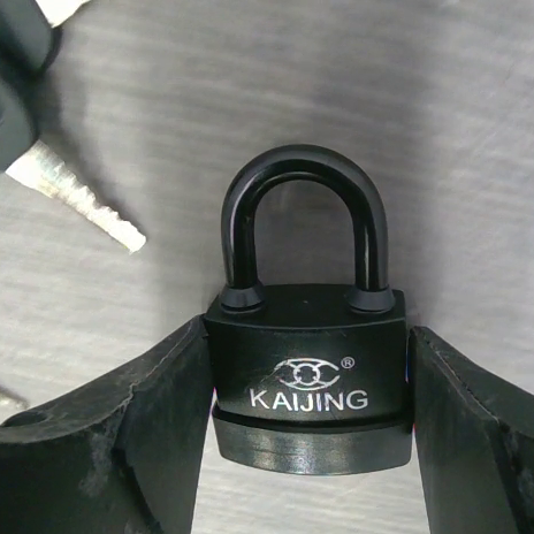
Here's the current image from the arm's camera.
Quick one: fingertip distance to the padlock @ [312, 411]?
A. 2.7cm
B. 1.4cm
A. 2.7cm
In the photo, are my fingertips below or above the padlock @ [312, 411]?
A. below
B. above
B. above
